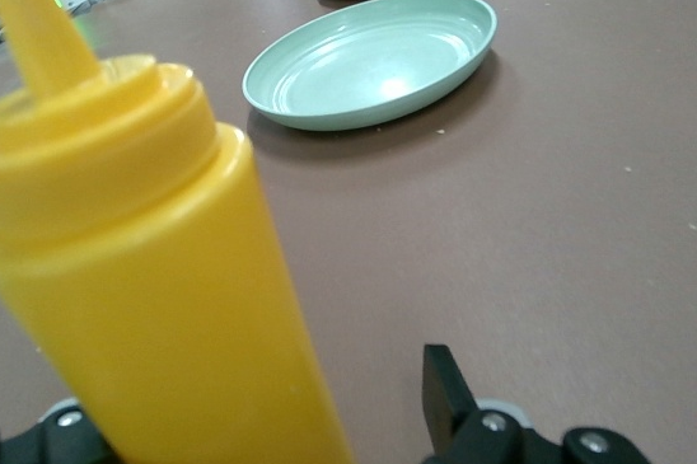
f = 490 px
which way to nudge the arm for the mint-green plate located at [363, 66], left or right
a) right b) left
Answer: a
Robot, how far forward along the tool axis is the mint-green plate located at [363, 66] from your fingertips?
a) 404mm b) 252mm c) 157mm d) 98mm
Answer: b
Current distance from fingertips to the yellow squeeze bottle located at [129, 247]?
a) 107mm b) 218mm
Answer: a
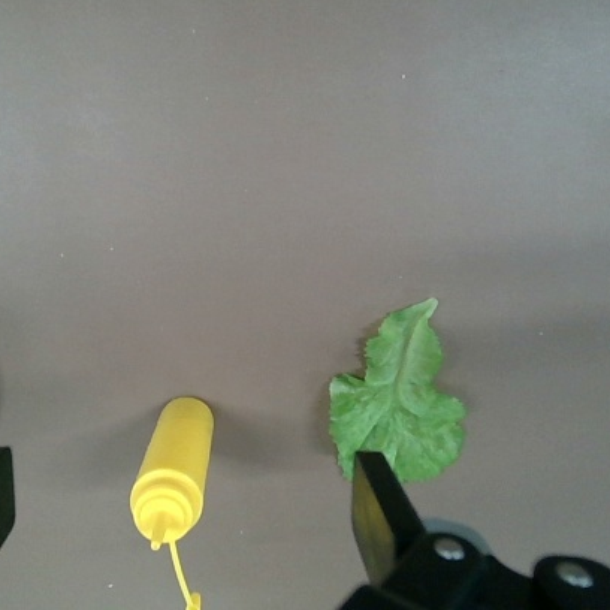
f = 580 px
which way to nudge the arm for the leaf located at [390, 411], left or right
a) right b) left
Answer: a
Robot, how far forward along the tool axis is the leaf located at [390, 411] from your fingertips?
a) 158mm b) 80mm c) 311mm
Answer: c
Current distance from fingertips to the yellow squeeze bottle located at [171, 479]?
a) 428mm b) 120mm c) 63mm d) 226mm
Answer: d
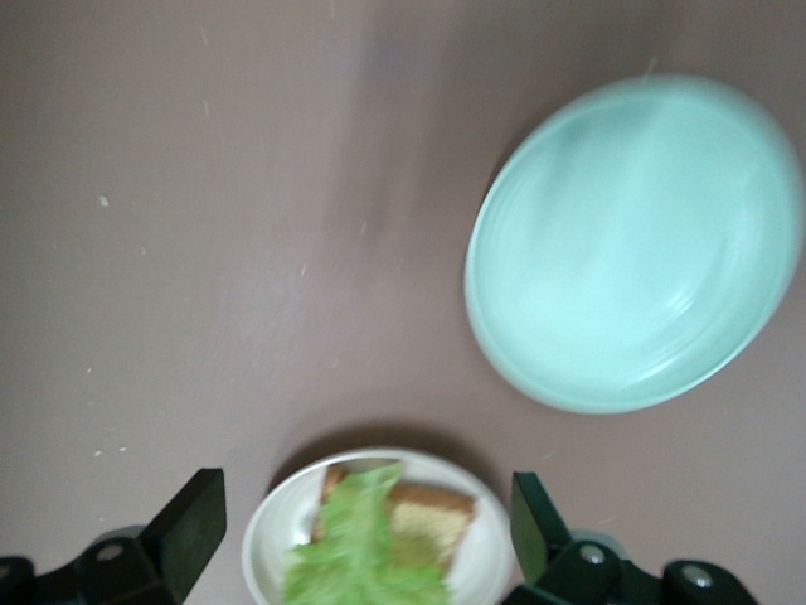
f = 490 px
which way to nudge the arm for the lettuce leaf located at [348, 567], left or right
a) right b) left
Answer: b
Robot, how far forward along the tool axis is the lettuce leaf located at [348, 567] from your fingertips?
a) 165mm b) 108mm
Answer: a
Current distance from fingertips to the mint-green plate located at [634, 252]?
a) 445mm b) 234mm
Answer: b
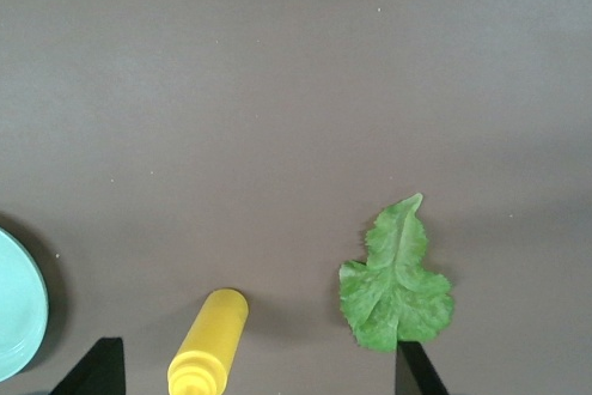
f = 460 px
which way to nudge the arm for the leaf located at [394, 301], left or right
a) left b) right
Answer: b
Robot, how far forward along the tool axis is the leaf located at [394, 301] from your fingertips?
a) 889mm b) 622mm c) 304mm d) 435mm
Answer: c
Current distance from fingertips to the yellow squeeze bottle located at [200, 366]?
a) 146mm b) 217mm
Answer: b
